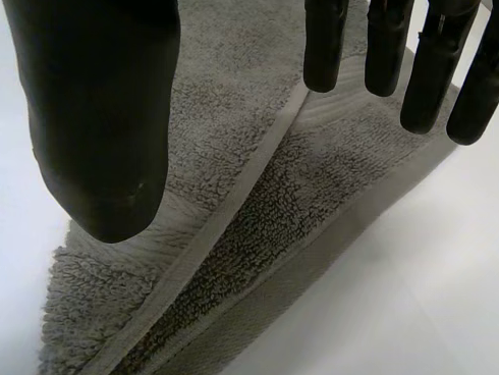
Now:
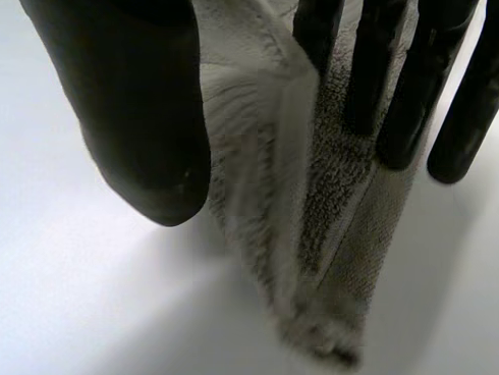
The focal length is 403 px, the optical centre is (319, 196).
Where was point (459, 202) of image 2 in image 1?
[330, 341]
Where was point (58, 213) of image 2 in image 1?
out of view
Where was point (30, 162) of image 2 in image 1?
out of view
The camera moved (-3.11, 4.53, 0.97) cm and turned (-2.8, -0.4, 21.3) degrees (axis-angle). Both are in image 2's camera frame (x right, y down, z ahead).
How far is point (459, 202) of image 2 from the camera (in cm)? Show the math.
Same point in image 1: (330, 341)
Lens distortion: small
Without the rotation = (330, 341) rotated by (2.8, 0.4, -21.3) degrees = (380, 306)
Shift in y = 306 - 202 = 104 px
Pixels from centre = 306 - 196 = 110 px
Depth = (focal length × move down - pixels from centre × move ahead) / shift = (403 × 4.53 - 110 × 0.97) / 104 = (1825.59 - 106.7) / 104 = 1718.89 / 104 = 16.5 cm
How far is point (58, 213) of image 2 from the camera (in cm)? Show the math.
Same point in image 1: out of view, so can't triangulate
Estimated depth ≈ 13.5 cm
